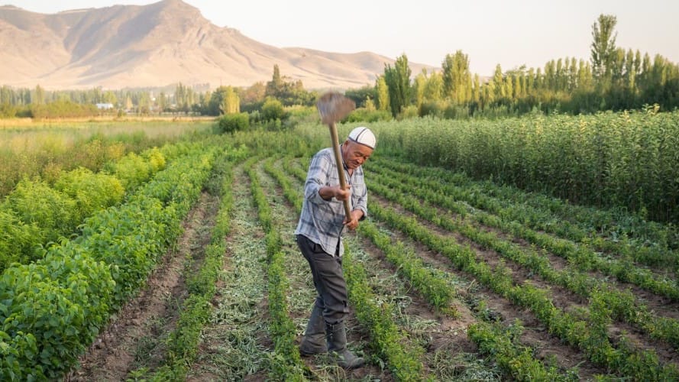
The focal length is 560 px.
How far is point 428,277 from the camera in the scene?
22.9 ft

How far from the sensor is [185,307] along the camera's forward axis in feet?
22.1

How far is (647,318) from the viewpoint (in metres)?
5.63

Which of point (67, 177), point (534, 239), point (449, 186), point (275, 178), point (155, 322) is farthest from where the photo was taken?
point (275, 178)

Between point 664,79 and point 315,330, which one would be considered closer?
point 315,330

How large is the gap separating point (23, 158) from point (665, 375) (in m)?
14.7

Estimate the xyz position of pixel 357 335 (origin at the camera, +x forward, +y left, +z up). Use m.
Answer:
(5.89, -0.18, -1.50)

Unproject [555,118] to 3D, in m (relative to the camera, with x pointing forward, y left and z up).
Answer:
(14.54, -5.56, 1.88)

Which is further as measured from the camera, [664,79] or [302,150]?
[302,150]

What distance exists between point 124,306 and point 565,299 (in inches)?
203

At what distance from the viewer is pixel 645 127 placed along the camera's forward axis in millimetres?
10883

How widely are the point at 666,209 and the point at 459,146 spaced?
300 inches

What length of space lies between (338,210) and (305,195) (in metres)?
0.34

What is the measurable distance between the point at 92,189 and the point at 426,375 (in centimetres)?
801

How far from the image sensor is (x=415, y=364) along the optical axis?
464 cm

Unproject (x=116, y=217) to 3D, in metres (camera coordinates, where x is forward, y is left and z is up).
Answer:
(7.91, 3.12, -0.37)

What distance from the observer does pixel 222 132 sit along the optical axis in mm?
41531

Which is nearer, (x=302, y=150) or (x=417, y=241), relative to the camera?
(x=417, y=241)

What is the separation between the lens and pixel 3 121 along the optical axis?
42.4 metres

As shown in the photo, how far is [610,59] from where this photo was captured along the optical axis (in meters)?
32.5

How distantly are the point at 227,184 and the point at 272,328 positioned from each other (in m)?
11.0

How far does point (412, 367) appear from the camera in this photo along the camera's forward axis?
4.61 metres

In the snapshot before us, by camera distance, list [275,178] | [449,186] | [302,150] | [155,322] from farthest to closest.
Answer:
[302,150], [275,178], [449,186], [155,322]
